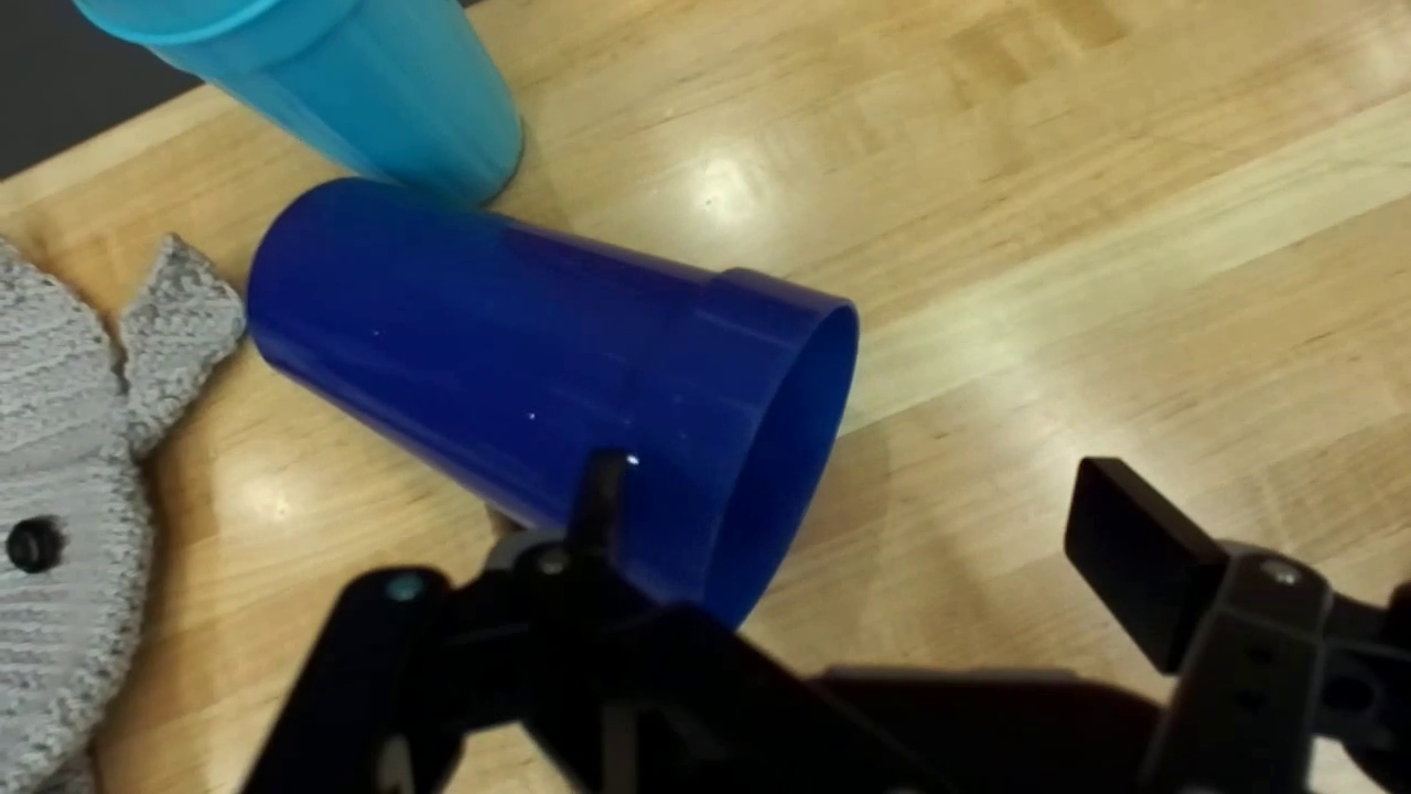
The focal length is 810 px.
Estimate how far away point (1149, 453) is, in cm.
22.4
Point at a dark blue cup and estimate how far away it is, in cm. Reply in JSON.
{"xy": [526, 345], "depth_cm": 17.7}
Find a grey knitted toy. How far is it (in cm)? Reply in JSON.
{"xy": [85, 415], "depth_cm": 28.1}
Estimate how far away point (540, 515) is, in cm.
17.8
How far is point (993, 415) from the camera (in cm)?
23.5
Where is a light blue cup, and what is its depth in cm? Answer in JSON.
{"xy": [365, 73], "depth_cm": 20.0}
